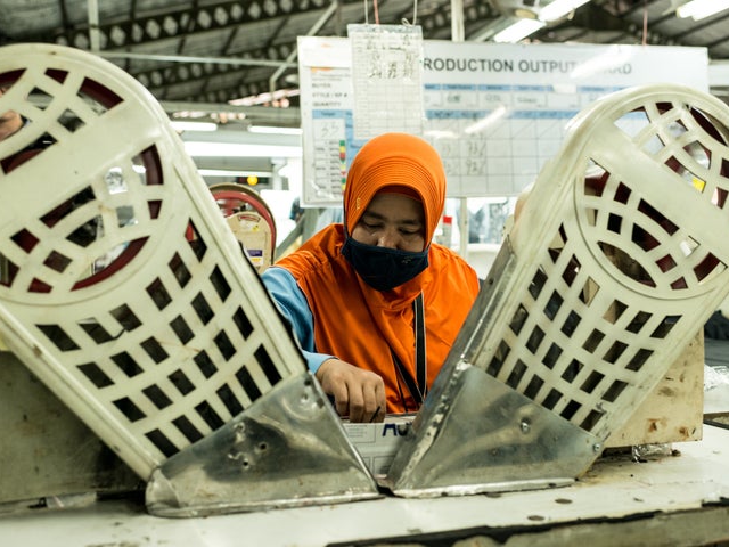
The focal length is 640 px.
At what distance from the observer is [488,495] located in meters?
0.83

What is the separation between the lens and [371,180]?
1.34 m

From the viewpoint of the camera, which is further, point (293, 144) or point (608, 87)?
point (293, 144)

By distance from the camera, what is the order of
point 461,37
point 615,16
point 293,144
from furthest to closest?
point 615,16 → point 293,144 → point 461,37

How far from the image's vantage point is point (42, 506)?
31.4 inches

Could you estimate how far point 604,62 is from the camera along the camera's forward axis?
3.06 meters

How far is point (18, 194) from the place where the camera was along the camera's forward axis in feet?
2.11

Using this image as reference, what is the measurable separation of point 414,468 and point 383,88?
2.13m

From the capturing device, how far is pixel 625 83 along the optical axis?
3105 mm

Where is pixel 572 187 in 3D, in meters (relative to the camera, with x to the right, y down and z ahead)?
(0.26, -0.11, 0.81)

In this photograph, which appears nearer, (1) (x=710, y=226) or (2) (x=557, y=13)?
(1) (x=710, y=226)

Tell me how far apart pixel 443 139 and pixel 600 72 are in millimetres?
866

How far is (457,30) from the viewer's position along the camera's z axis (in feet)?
9.94

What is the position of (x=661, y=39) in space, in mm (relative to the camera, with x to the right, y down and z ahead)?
(3801, -3000, 8294)

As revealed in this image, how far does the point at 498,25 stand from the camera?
12.7 feet

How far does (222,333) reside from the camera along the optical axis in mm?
766

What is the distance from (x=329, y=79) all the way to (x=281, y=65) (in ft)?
9.25

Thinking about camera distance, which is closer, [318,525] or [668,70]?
[318,525]

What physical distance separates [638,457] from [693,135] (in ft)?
1.66

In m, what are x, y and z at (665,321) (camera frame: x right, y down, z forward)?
(0.41, 0.07, 0.87)

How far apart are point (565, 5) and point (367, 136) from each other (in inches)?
49.0

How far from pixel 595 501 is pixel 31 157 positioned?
783 mm

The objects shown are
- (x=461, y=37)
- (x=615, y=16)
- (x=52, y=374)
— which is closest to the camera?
(x=52, y=374)
